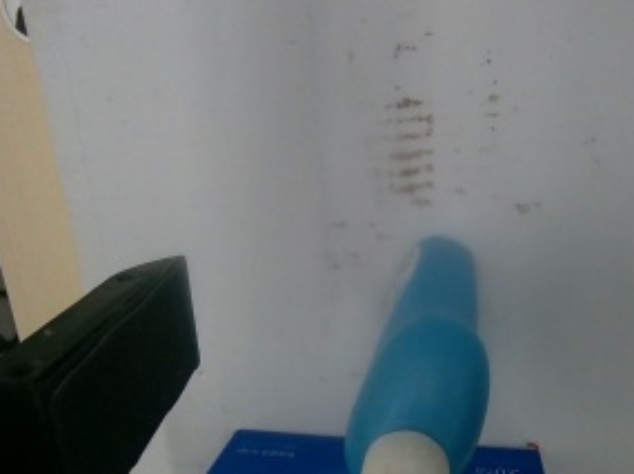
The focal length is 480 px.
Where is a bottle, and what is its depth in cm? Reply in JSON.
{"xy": [419, 412], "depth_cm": 18.2}
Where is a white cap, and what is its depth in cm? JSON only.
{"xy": [405, 468], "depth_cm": 16.7}
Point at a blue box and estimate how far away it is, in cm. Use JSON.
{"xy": [279, 468], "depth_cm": 35.7}
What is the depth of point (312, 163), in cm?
33.4
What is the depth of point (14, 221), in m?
0.40
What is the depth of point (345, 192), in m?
0.34
